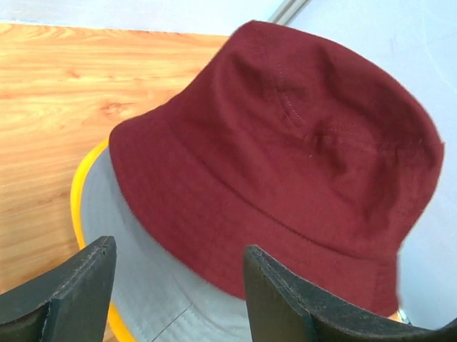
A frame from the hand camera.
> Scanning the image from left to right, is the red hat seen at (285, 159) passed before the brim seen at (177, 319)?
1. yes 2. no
2. no
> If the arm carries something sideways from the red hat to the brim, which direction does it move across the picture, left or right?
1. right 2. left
2. left
